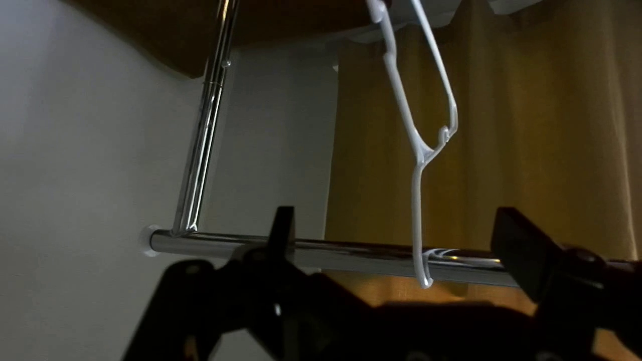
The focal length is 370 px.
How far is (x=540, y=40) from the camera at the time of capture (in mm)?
1127

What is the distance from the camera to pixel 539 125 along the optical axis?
103.8 cm

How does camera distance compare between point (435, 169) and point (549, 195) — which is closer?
point (549, 195)

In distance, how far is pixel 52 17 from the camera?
107.2 centimetres

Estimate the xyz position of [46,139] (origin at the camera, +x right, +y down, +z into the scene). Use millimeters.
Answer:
(-788, -120, 1047)

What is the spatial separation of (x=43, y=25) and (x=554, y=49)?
1.48 metres

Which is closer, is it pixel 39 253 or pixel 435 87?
pixel 39 253

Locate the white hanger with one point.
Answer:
(422, 153)

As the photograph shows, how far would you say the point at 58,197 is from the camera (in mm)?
1069

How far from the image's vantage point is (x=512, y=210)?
0.15 m

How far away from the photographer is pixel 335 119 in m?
1.40

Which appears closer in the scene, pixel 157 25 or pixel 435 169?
pixel 435 169

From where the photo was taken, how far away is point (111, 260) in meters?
1.20

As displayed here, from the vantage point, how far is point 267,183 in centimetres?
153.6

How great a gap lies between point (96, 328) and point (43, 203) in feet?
1.37

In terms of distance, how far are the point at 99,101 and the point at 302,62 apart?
2.786 feet

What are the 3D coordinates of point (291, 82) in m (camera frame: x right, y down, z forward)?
(-0.147, -0.453, 1.671)

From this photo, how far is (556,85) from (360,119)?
0.61 metres
